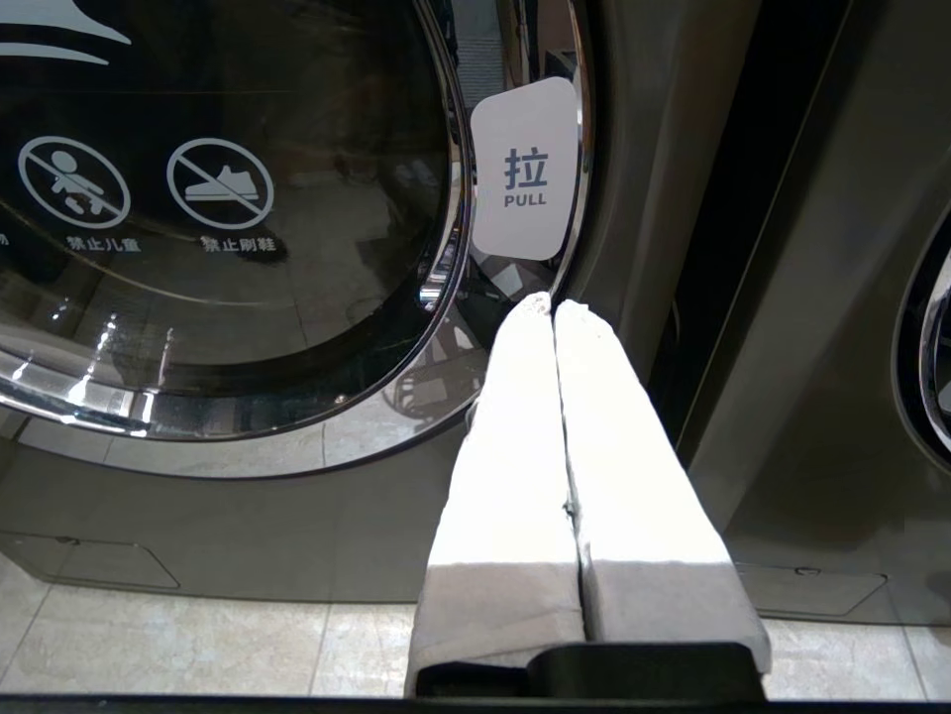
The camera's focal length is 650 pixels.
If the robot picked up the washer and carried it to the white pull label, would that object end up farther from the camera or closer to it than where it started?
Closer
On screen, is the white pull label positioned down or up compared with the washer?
Up
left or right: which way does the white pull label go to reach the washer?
Left
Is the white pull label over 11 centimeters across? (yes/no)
No
